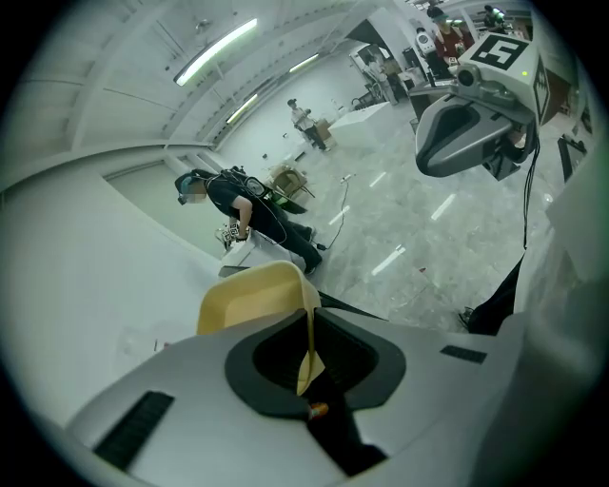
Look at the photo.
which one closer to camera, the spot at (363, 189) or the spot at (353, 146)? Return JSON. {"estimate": "spot at (363, 189)"}
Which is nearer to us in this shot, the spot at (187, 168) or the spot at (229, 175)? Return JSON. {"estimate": "spot at (229, 175)"}
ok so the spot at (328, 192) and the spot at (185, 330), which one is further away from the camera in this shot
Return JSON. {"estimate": "spot at (328, 192)"}
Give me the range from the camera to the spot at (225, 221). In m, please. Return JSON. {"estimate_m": 2.20}
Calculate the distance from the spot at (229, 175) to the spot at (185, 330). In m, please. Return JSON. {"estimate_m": 1.13}
